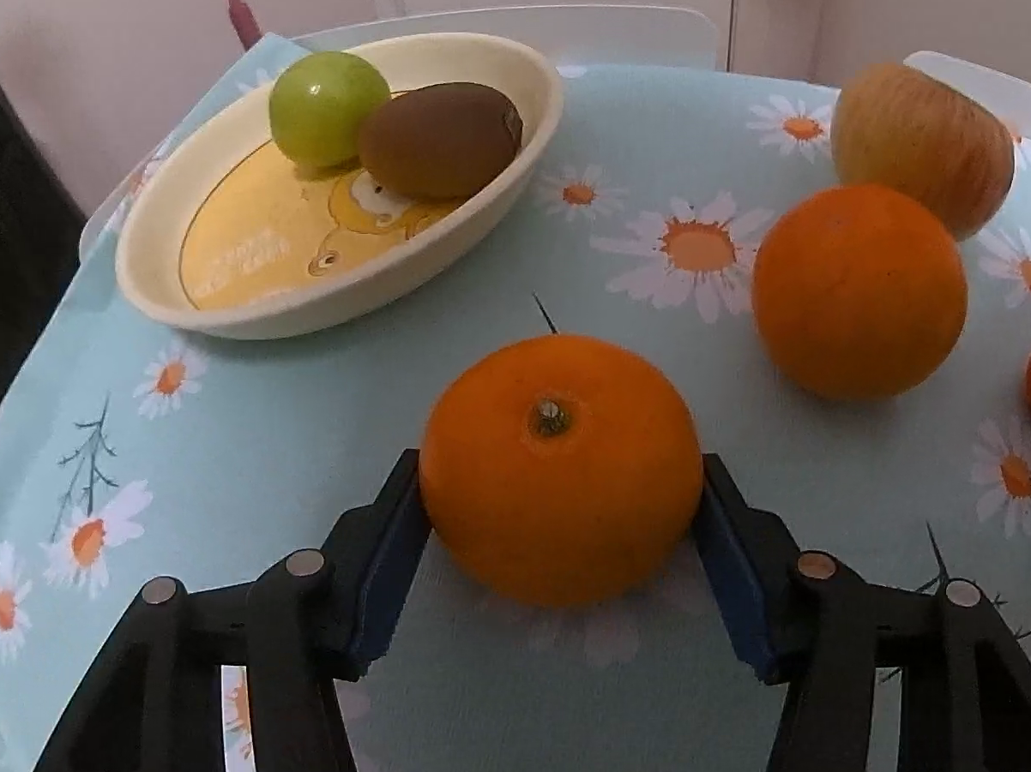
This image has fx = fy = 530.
Report the depth value at the bowl seen at x=240, y=245.
1. 9.3 cm
2. 2.2 cm
3. 19.1 cm
4. 4.5 cm
Answer: 3. 19.1 cm
Could you tell me whether the large orange seen at x=559, y=458 would fit into a gap 9 cm wide?
1. Yes
2. No
Answer: 1. Yes
Estimate the distance between the camera and the large orange seen at x=559, y=458.
1. 8.7 cm
2. 14.8 cm
3. 25.1 cm
Answer: 1. 8.7 cm
What's the depth of the green fruit seen at x=326, y=94 in this frame?
1. 27.0 cm
2. 18.4 cm
Answer: 2. 18.4 cm
